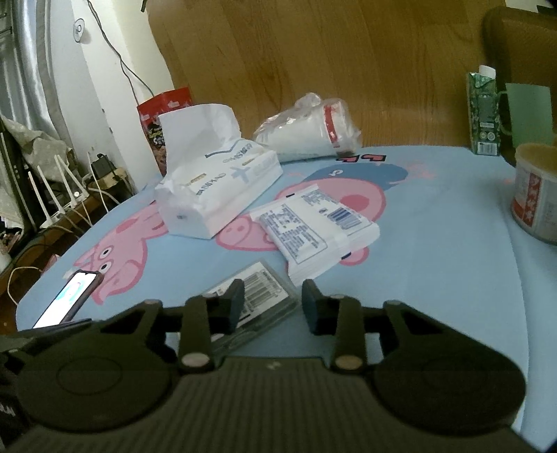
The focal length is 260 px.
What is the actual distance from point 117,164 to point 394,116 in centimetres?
71.2

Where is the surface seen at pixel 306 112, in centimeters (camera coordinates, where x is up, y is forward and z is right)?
(17.2, 36.9, 4.9)

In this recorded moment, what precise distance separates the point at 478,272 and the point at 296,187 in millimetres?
228

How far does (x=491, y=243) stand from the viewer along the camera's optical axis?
0.463 feet

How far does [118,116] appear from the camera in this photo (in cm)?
58.7

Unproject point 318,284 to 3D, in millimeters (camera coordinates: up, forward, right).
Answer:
(-41, 173, 30)

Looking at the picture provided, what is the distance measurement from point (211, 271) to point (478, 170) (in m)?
0.314

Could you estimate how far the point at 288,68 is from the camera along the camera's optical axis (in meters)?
0.428

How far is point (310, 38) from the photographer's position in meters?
0.369

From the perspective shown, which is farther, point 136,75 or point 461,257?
point 136,75

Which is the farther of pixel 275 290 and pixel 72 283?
pixel 72 283

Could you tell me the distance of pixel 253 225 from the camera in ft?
0.872

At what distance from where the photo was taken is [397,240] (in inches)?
7.20

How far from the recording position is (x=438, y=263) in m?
0.149

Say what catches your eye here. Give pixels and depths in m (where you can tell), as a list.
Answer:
- flat sealed wipes pack [313, 233]: 0.197 m
- tin [536, 199]
- green carton [484, 112]: 0.243 m
- barcode label [258, 296]: 0.165 m
- open tissue pack [216, 192]: 0.265 m

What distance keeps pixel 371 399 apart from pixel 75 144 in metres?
1.078

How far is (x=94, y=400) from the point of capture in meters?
0.036

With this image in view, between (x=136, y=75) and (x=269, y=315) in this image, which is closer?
(x=269, y=315)
